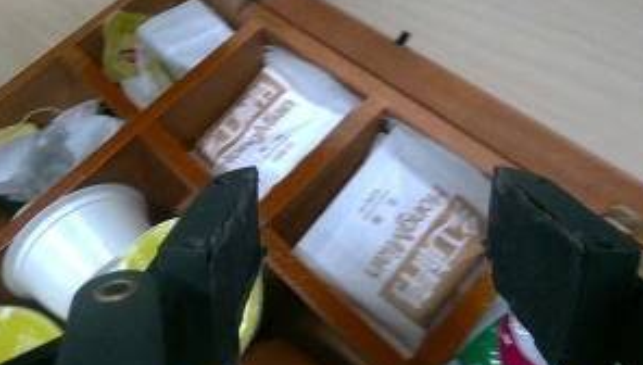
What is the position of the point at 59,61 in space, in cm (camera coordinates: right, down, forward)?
(-11.1, -5.1, 20.0)

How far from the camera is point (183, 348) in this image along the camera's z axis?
72mm

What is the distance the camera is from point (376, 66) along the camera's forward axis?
16.8 cm

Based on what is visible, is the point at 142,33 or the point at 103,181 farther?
the point at 142,33

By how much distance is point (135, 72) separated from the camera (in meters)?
0.221

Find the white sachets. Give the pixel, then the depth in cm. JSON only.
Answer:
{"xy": [407, 229], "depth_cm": 14.7}

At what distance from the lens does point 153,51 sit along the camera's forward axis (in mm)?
195

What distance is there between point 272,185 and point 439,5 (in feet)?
0.468

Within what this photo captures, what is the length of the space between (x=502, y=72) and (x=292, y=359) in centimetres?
15.8

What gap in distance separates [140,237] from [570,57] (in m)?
0.198

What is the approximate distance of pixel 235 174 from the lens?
3.72 inches

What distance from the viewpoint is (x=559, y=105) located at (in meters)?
0.202

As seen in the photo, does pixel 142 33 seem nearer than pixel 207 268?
No

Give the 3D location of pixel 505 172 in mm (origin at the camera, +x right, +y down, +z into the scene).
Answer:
(36, -2, 91)

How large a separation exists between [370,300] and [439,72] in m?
0.082

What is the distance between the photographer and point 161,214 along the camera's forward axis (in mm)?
201

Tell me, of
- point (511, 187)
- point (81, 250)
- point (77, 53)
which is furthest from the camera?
point (77, 53)

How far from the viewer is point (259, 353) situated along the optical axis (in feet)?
0.457
